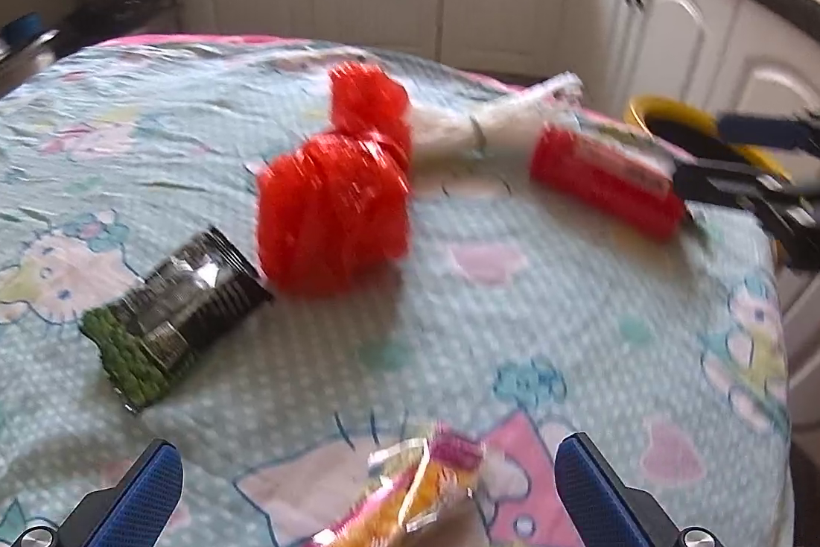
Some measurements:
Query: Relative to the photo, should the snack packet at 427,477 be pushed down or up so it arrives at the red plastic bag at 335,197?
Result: up
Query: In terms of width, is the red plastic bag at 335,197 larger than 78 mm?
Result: No
